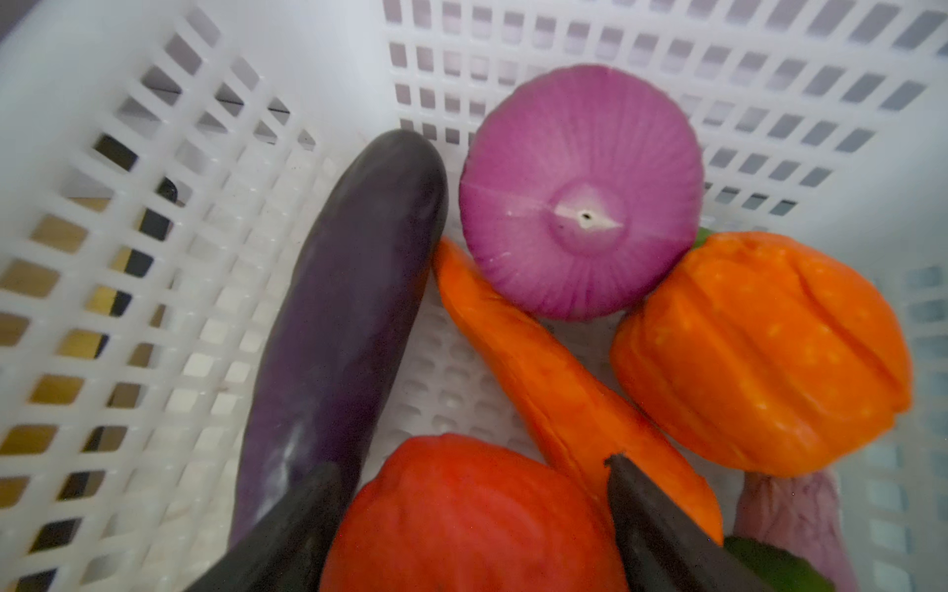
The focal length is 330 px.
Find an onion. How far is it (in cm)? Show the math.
Position in the image: (584, 175)
Edges: (493, 111), (667, 272)
Size in pixels = sqrt((667 - 493)^2 + (272 - 111)^2) = 237 px
Physical size ≈ 6.7 cm
Depth = focal length * physical size / size in pixels = 330 * 6.7 / 237 = 9.3 cm
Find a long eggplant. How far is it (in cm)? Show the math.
Position in the image: (334, 350)
Edges: (275, 322), (398, 365)
Size in pixels = sqrt((398 - 275)^2 + (365 - 322)^2) = 130 px
Physical size ≈ 4.5 cm
Depth = focal length * physical size / size in pixels = 330 * 4.5 / 130 = 11.4 cm
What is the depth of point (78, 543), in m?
0.08
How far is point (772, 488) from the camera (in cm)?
10.6
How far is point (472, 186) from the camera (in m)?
0.10
